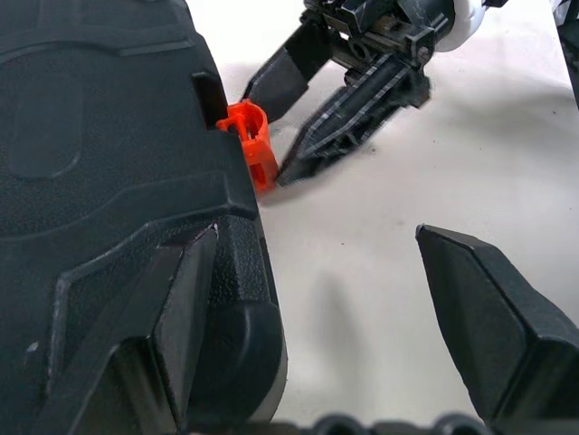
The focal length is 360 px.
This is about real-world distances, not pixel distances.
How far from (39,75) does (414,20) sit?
0.16 m

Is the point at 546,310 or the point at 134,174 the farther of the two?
the point at 134,174

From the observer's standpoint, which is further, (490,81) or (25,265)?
(490,81)

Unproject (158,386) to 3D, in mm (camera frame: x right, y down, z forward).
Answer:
(-23, 30, 64)

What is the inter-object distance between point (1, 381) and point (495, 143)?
25.2cm

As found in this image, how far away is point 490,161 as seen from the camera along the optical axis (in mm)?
206

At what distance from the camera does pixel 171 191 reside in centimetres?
11.6

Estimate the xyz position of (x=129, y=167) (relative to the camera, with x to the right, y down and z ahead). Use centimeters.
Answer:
(-5.5, -1.8, 12.3)

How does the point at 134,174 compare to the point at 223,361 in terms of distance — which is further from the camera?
the point at 134,174

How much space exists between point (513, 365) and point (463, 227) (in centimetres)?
12.4

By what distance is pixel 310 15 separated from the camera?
177 millimetres

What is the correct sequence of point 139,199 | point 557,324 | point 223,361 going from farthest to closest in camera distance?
1. point 139,199
2. point 223,361
3. point 557,324

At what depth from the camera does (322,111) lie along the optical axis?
0.522 ft

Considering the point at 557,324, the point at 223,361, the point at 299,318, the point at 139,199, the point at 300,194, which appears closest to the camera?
the point at 557,324

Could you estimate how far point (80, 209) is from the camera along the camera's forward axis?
0.11 metres

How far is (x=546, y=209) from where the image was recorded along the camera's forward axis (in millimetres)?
187

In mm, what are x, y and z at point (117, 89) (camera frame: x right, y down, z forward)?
(-70, -53, 145)

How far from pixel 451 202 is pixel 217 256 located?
137 mm

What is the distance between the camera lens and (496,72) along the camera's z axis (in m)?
0.26

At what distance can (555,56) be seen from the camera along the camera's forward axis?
28.6 centimetres

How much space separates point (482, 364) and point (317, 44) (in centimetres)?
16.6

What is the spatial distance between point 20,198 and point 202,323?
0.258ft

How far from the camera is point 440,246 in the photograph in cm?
8.9
